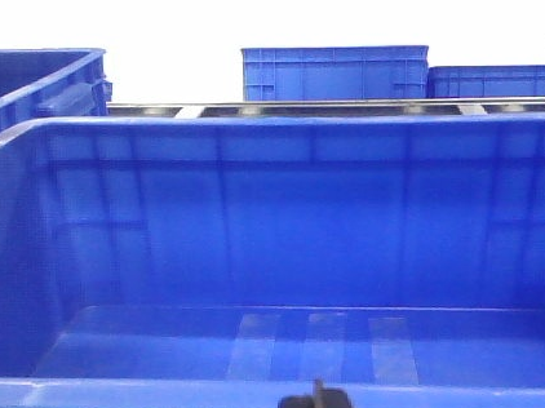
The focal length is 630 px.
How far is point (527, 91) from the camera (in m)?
1.732
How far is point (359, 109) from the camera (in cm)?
112.0
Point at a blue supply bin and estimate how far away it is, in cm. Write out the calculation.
Location: (322, 74)
Edges: (244, 74), (426, 71)
Apparent size = √((426 - 244)² + (74 - 71)²) = 182 px
Physical size ≈ 41.2 cm
Depth = focal length × physical size / apparent size = 630 × 41.2 / 182 = 142.6 cm
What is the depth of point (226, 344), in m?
0.489
